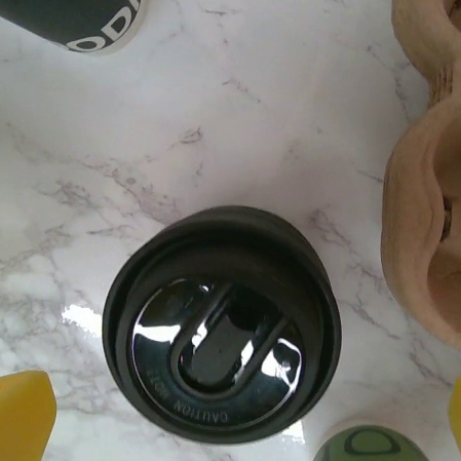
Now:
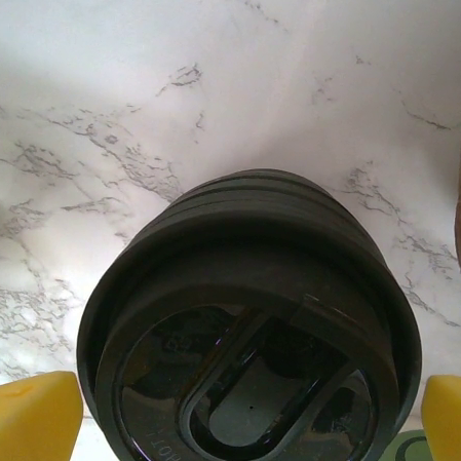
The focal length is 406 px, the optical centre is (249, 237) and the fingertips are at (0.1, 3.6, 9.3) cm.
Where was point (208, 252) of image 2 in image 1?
[197, 244]
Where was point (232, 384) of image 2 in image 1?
[207, 334]
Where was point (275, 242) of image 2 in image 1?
[240, 241]
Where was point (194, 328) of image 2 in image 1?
[184, 293]
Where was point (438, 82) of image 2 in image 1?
[378, 149]
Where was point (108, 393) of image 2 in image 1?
[124, 338]
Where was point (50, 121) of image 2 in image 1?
[85, 165]
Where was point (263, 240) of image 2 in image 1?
[232, 239]
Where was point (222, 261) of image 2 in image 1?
[205, 249]
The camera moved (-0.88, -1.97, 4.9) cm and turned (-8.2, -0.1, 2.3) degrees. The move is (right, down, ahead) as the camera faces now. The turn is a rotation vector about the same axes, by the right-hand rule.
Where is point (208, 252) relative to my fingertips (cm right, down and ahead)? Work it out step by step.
Same point in image 1: (197, 244)
Lens distortion: small
Corrected for the turn = (197, 244) rotated by (8.2, 0.1, -2.3) degrees = (196, 188)
Disparity in y = 188 - 252 = -64 px
Pixels from centre = 188 - 237 = -49 px
Depth = (focal length * move down - pixels from centre * move ahead) / disparity = (406 * (-1.97) - (-49) * 4.9) / (-64) = (-799.82 - (-240.1)) / (-64) = -559.72 / (-64) = 8.7 cm
Right of the camera = (x - centre x) * depth / focal length = (208 - 249) * 8.7 / 406 = -0.9 cm
Down from the camera = (y - centre y) * depth / focal length = (252 - 237) * 8.7 / 406 = 0.3 cm
From the fingertips = (right, down, depth) - fingertips = (-0.9, 0.3, 8.7) - (0.1, 3.6, 9.3) = (-1.0, -3.3, -0.6) cm
Is that point where the fingertips would close? no
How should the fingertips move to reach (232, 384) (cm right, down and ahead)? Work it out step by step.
Same point in image 1: (207, 334)
Lens distortion: small
Corrected for the turn = (207, 334) rotated by (8.2, 0.1, -2.3) degrees = (211, 276)
Disparity in y = 276 - 384 = -108 px
Pixels from centre = 276 - 237 = 39 px
Depth = (focal length * move down - pixels from centre * move ahead) / disparity = (406 * (-1.97) - 39 * 4.9) / (-108) = (-799.82 - 191.1) / (-108) = -990.92 / (-108) = 9.2 cm
Right of the camera = (x - centre x) * depth / focal length = (232 - 249) * 9.2 / 406 = -0.4 cm
Down from the camera = (y - centre y) * depth / focal length = (384 - 237) * 9.2 / 406 = 3.3 cm
From the fingertips = (right, down, depth) - fingertips = (-0.4, 3.3, 9.2) - (0.1, 3.6, 9.3) = (-0.5, -0.3, -0.1) cm
Is that point where the fingertips would close? yes
